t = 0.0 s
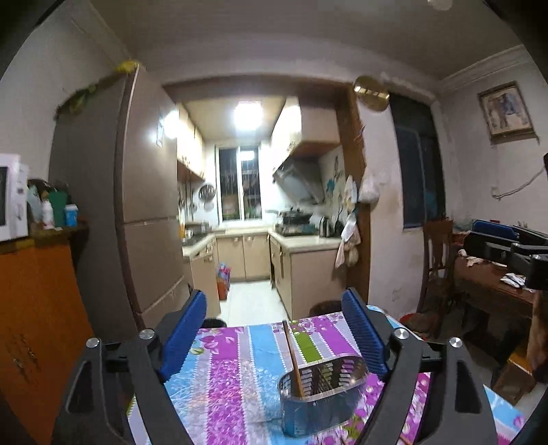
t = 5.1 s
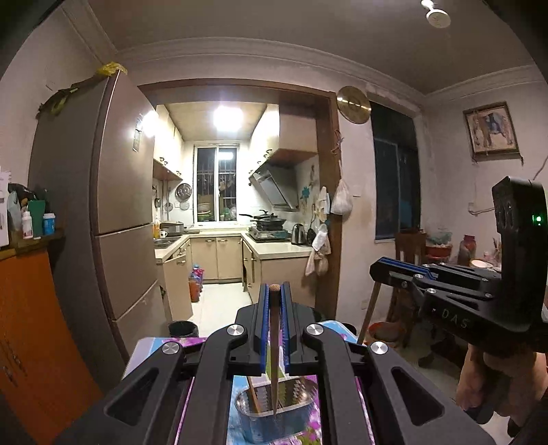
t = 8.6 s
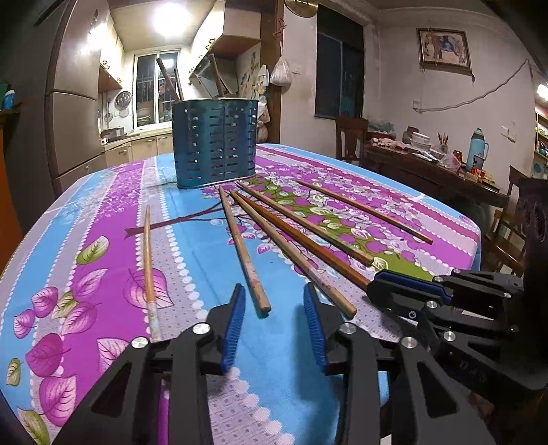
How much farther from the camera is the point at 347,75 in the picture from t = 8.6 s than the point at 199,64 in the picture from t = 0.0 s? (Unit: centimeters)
51 cm.

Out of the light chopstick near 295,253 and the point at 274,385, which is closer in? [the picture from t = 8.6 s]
The point at 274,385.

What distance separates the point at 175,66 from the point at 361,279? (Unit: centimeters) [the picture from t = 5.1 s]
~229 cm.

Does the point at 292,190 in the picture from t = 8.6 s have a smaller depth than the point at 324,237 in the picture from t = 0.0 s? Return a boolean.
True

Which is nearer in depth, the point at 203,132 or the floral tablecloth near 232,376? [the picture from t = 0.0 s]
The floral tablecloth near 232,376.

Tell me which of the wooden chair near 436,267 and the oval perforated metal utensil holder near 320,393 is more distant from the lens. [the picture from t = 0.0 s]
The wooden chair.

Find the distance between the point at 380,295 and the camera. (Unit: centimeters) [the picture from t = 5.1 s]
~176 cm.

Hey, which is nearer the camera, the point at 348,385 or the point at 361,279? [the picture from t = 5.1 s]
The point at 348,385.

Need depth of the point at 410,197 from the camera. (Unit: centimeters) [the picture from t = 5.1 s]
~187 cm.

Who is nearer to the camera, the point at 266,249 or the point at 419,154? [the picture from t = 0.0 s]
The point at 419,154.

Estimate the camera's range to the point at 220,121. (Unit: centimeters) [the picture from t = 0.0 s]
~252 cm.

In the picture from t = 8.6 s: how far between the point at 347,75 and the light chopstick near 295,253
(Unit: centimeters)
~237 cm.

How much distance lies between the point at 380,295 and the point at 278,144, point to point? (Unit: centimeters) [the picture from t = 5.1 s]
~166 cm.

